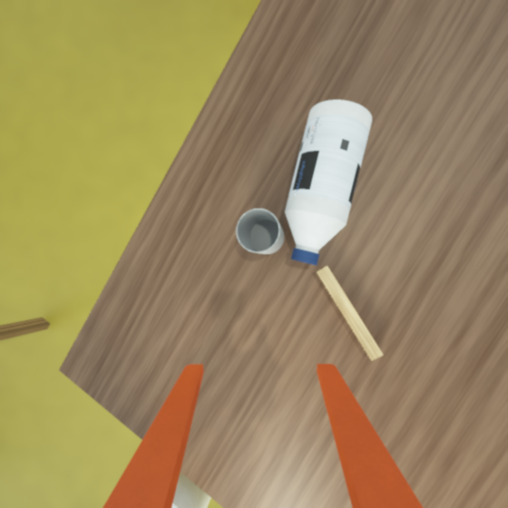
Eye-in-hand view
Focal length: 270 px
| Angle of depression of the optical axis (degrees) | 78 |
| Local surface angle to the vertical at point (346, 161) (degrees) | 58 |
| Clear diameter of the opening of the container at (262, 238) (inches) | 1.8 |
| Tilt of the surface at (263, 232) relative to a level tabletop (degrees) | 0 |
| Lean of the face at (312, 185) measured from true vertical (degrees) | 74 |
